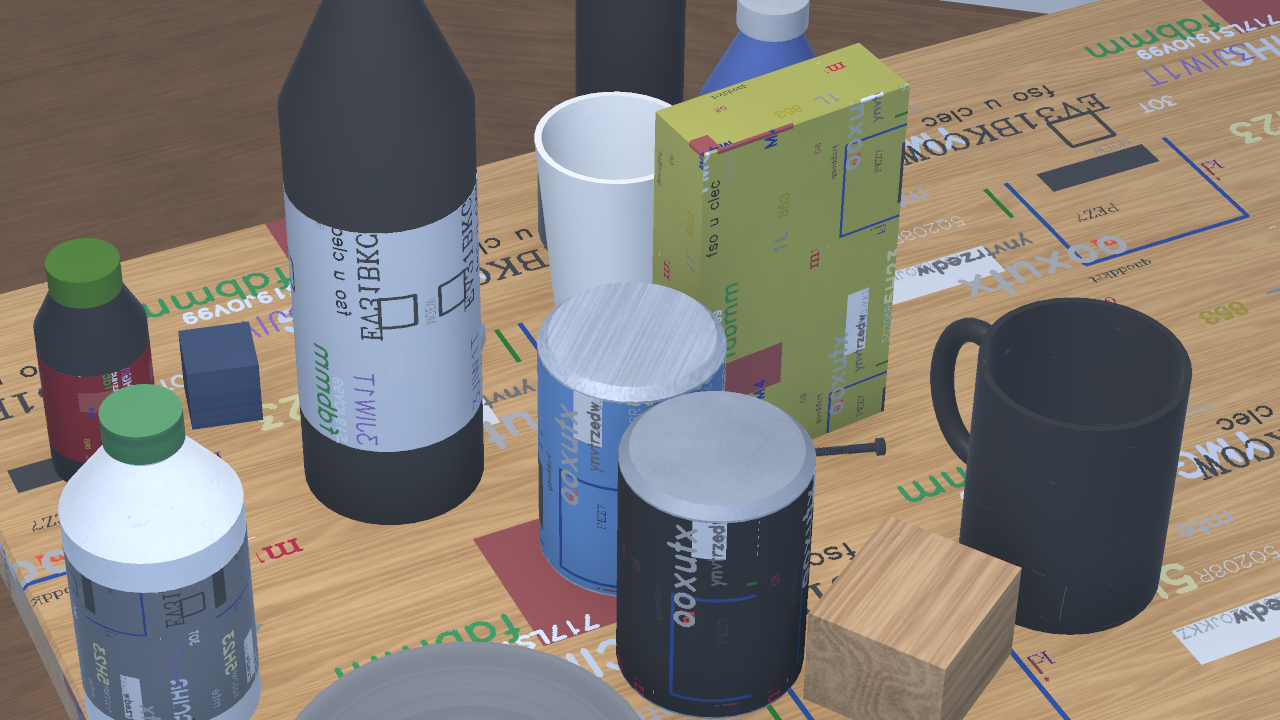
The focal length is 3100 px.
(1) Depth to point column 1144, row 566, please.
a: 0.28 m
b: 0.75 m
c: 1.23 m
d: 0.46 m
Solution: c: 1.23 m
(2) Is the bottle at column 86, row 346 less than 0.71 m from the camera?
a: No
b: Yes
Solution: a: No
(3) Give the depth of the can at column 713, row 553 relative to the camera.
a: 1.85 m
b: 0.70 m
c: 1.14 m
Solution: c: 1.14 m
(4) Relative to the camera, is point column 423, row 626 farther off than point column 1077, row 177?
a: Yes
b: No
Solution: b: No
